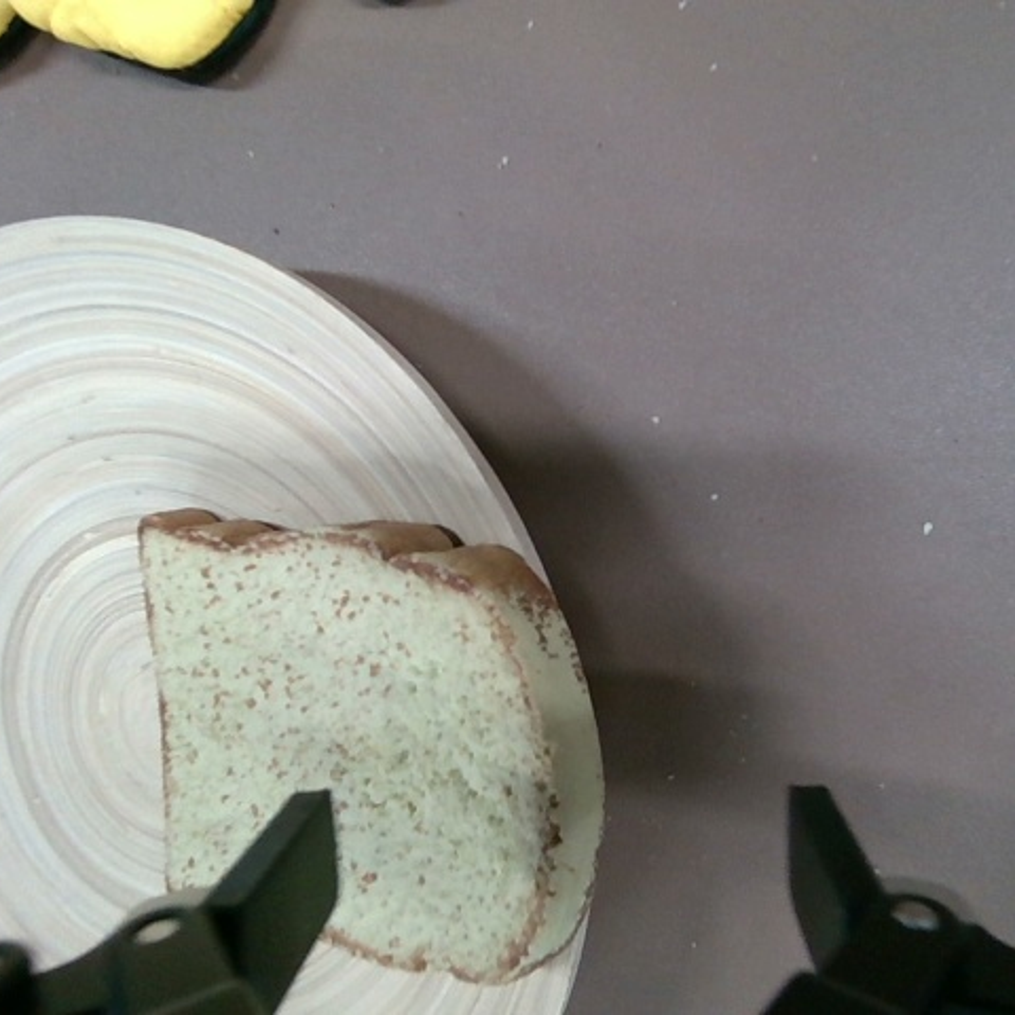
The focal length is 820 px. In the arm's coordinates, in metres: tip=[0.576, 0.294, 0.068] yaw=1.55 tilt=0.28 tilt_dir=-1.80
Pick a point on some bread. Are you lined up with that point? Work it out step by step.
Bread: pixel (337, 722)
Where the gripper would land: (574, 794)
Error right in the picture ≈ -0.060 m
Error up in the picture ≈ 0.010 m
Picture right, in the arm's axes = (cos(yaw), sin(yaw)) = (cos(1.55), sin(1.55)) = (0.021, 1.000)
Picture up, in the arm's axes = (-sin(yaw), cos(yaw)) = (-1.000, 0.021)
Move = error right · picture right + error up · picture up = -0.060 · (0.021, 1.000) + 0.010 · (-1.000, 0.021) = (-0.011, -0.060) m
New position = tip + move = (0.576, 0.294) + (-0.011, -0.060) = (0.565, 0.234) m
Length of the move = √((-0.011)² + (-0.060)²) = 0.061 m
Lined up (within 0.02 m)? 0.061 ≥ 0.02, so no
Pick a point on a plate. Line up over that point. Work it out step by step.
Plate: pixel (62, 468)
Where the gripper would land: (574, 794)
Error right in the picture ≈ -0.177 m
Error up in the picture ≈ 0.070 m
Picture right, in the arm's axes = (cos(yaw), sin(yaw)) = (cos(1.55), sin(1.55)) = (0.021, 1.000)
Picture up, in the arm's axes = (-sin(yaw), cos(yaw)) = (-1.000, 0.021)
Move = error right · picture right + error up · picture up = -0.177 · (0.021, 1.000) + 0.070 · (-1.000, 0.021) = (-0.074, -0.176) m
New position = tip + move = (0.576, 0.294) + (-0.074, -0.176) = (0.502, 0.118) m
Length of the move = √((-0.074)² + (-0.176)²) = 0.191 m
Lined up to begin with (within 0.02 m)? 0.191 ≥ 0.02, so no
